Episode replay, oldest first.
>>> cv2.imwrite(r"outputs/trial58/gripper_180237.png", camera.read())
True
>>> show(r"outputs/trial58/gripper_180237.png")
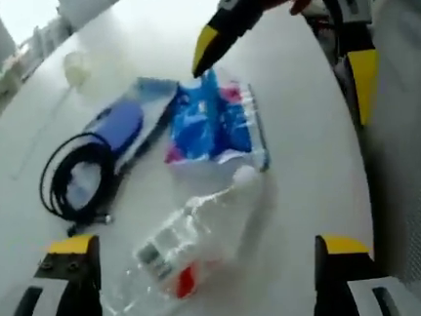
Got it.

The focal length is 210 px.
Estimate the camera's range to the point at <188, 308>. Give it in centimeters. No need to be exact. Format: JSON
{"result_cm": 14}

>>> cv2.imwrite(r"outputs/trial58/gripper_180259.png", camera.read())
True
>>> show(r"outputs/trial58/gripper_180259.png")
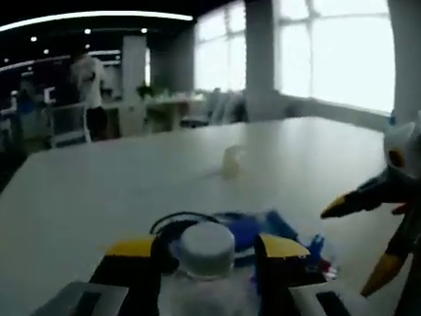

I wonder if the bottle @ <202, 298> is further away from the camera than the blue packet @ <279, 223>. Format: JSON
{"result": false}

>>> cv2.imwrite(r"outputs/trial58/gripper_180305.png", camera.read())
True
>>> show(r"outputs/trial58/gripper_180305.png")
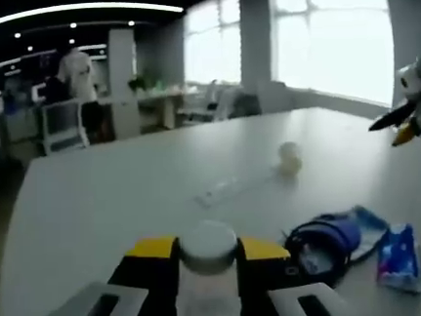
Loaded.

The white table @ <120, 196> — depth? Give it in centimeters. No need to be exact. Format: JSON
{"result_cm": 44}

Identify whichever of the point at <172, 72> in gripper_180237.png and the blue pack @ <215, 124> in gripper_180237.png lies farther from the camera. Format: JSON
{"result": "point at <172, 72> in gripper_180237.png"}

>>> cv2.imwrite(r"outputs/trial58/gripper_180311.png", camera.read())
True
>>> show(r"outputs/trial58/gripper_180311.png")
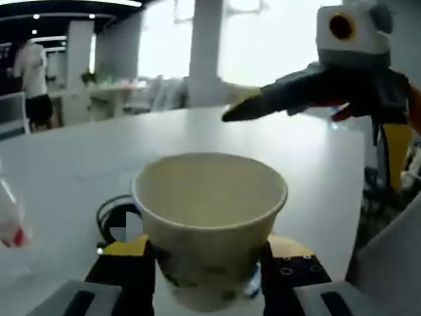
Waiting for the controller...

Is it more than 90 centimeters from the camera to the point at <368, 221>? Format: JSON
{"result": true}

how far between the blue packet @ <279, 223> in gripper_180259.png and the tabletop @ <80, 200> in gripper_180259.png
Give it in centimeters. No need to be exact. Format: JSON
{"result_cm": 46}

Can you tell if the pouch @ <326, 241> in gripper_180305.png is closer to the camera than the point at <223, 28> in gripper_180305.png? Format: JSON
{"result": true}

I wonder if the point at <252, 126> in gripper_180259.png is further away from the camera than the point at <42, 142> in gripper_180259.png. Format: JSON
{"result": false}

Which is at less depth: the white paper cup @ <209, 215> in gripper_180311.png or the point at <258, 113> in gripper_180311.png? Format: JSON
{"result": "white paper cup @ <209, 215> in gripper_180311.png"}

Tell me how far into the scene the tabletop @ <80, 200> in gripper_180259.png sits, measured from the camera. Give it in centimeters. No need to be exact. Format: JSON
{"result_cm": 44}

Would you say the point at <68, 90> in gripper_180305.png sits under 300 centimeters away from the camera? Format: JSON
{"result": true}

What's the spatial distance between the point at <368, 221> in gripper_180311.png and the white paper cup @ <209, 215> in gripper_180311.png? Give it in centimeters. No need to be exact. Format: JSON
{"result_cm": 201}

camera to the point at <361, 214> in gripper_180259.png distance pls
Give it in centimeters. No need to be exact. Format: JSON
{"result_cm": 38}

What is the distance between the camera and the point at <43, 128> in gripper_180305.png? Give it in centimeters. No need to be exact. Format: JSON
{"result_cm": 153}

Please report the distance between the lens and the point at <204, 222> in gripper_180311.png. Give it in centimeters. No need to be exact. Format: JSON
{"result_cm": 13}

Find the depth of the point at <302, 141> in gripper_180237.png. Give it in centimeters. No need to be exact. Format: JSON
{"result_cm": 21}

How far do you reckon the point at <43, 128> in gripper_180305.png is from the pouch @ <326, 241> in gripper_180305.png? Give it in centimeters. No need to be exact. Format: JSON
{"result_cm": 225}

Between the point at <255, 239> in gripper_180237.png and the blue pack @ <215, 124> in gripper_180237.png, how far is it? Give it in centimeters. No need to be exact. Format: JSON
{"result_cm": 12}

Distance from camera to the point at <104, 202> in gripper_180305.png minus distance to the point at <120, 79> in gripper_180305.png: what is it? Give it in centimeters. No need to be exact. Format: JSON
{"result_cm": -464}

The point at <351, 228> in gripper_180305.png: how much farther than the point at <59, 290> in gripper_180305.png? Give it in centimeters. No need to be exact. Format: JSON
{"result_cm": 12}

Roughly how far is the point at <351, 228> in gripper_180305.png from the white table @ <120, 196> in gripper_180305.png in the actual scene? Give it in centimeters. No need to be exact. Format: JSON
{"result_cm": 49}

